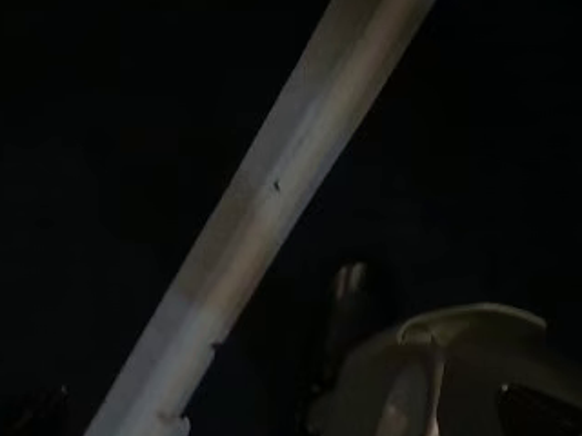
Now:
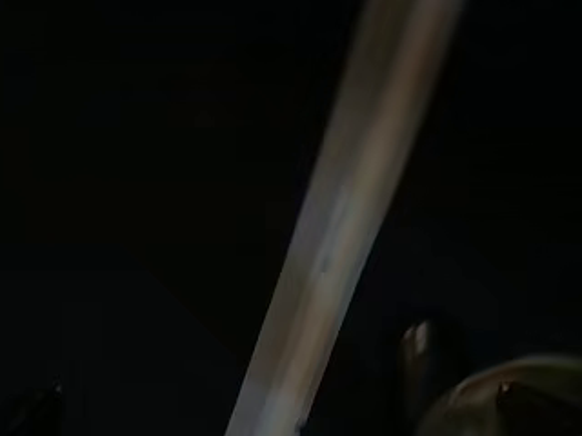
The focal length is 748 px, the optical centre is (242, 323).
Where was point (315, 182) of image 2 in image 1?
[280, 100]
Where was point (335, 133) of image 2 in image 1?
[310, 54]
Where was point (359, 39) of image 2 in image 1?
out of view
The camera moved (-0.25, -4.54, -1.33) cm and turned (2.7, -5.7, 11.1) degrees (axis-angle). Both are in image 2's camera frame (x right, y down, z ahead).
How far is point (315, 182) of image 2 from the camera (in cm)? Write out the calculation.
Match in image 1: (280, 100)
Lens distortion: small
Without the rotation = (280, 100) rotated by (-2.7, 5.7, -11.1) degrees = (314, 126)
Disparity in y = 126 - 182 = -56 px
Pixels from centre = 126 - 323 = -197 px
Depth = (focal length * move down - pixels from centre * move ahead) / disparity = (748 * (-4.54) - (-197) * (-1.33)) / (-56) = (-3395.92 - 262.01) / (-56) = -3657.93 / (-56) = 65.3 cm
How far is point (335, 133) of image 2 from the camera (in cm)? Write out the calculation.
Match in image 1: (310, 54)
Lens distortion: small
Without the rotation = (310, 54) rotated by (-2.7, 5.7, -11.1) degrees = (334, 75)
Disparity in y = 75 - 133 = -58 px
Pixels from centre = 75 - 323 = -248 px
Depth = (focal length * move down - pixels from centre * move ahead) / disparity = (748 * (-4.54) - (-248) * (-1.33)) / (-58) = (-3395.92 - 329.84) / (-58) = -3725.76 / (-58) = 64.2 cm
